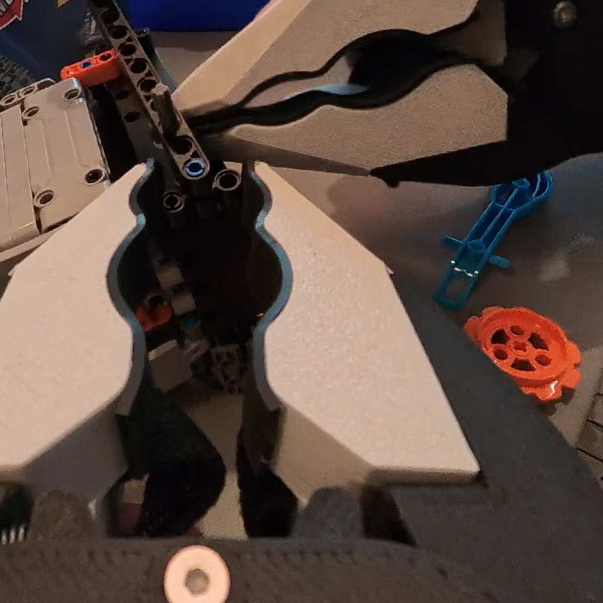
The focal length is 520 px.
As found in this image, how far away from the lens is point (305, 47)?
13.2cm

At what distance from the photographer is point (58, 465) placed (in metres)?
0.064

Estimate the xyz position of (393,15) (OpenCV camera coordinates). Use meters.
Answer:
(0.023, -0.076, 0.134)

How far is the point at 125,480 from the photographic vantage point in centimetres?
20.1

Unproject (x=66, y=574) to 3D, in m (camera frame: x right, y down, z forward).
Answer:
(-0.023, 0.026, 0.051)

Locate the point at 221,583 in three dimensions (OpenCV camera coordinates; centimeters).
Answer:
(-0.9, 2.7, 5.4)

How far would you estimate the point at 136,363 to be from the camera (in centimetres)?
7.5

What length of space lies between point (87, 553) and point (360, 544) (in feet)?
0.089

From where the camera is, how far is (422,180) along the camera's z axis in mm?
161

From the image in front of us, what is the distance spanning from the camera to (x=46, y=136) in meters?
0.152

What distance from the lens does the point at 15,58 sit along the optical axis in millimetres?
257

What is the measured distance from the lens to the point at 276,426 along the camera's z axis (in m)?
0.074

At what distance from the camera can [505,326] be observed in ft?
0.751
